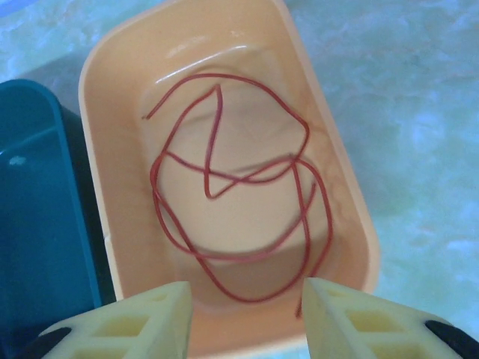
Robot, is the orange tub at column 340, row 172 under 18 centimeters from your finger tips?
yes
